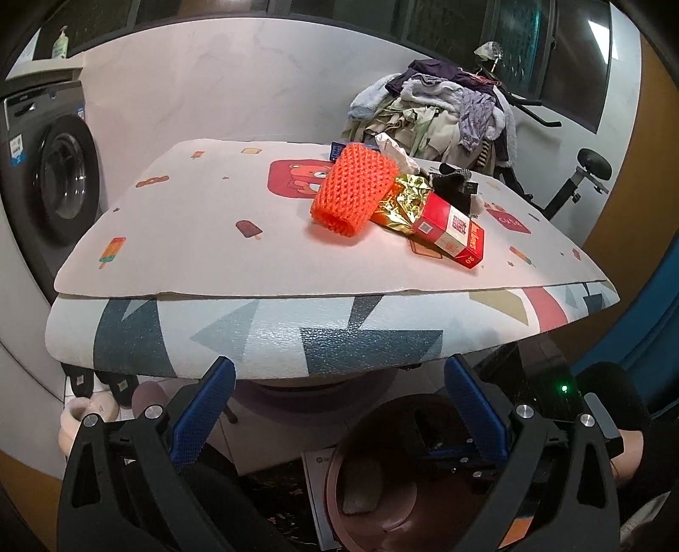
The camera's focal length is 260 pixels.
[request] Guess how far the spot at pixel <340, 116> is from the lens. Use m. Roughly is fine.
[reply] 1.13 m.
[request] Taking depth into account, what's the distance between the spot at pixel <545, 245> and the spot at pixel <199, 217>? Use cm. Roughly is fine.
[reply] Roughly 59 cm.
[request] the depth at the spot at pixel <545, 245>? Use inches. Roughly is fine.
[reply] I'd say 16 in.
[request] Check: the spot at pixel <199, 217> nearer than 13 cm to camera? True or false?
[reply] false
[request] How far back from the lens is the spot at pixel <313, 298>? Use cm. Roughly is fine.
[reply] The camera is 21 cm from the spot at pixel <313, 298>.
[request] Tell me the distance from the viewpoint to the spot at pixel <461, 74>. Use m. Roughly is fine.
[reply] The camera is 0.79 m from the spot at pixel <461, 74>.
